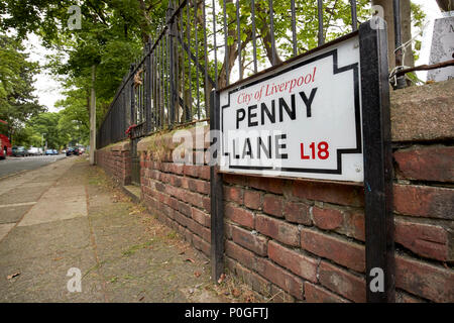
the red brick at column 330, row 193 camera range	0.827 m
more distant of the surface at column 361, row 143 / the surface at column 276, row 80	The surface at column 276, row 80
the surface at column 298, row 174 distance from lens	0.868 m
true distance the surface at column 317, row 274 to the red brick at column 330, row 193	0.246 m
